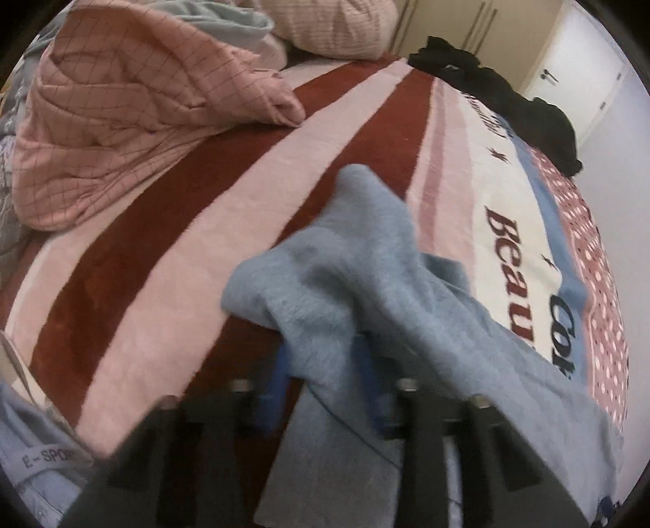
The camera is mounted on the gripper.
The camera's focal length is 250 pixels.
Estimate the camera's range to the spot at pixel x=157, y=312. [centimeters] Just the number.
11.8
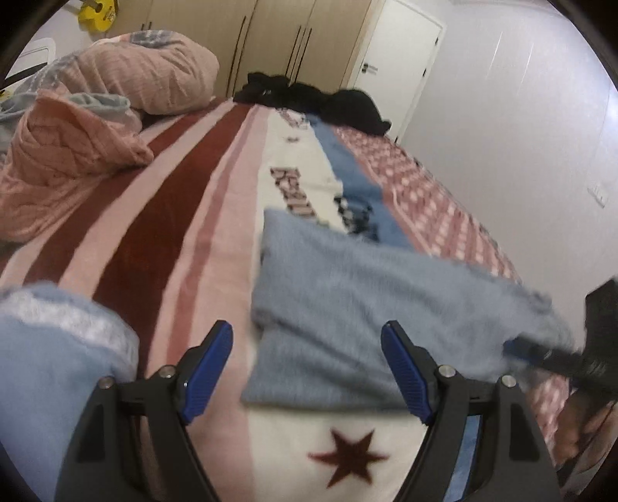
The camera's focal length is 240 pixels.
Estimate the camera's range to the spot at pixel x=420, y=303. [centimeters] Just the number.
21.7
